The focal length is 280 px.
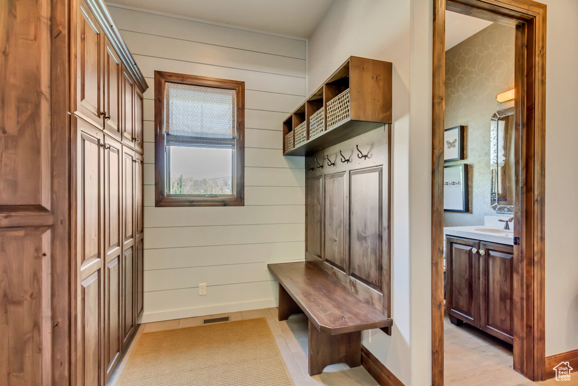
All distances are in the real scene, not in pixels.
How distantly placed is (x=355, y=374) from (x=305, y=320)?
82 centimetres

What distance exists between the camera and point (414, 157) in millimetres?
1592

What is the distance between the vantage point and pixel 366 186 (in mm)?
1992

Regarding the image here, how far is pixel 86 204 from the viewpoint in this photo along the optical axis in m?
1.38

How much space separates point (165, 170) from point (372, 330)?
2302mm

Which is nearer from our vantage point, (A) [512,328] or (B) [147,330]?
(A) [512,328]

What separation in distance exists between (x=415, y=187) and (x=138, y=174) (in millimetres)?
2239

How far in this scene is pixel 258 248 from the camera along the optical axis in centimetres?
297

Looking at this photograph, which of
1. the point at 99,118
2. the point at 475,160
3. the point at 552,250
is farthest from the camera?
the point at 475,160

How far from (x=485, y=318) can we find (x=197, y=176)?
2.88 m

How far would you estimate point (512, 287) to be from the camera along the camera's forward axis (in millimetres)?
2053

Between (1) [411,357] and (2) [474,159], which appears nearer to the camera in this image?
(1) [411,357]

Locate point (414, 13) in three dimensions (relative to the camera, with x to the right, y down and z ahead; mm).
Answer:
(715, -1018, 1573)

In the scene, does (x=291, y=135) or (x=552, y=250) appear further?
(x=291, y=135)

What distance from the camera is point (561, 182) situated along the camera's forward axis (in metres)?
1.90

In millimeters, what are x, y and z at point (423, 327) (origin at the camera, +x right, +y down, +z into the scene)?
(774, 773, 1590)

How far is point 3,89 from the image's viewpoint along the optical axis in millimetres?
1184

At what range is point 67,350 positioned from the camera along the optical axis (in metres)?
1.26

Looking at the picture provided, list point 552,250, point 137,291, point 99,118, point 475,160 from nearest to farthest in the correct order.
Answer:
point 99,118 → point 552,250 → point 137,291 → point 475,160

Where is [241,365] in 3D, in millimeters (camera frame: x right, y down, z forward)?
(-344, 1244, 1991)

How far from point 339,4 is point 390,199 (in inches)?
72.9

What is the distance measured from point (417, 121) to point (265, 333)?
2.09 m

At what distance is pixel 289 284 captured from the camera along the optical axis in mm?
2293
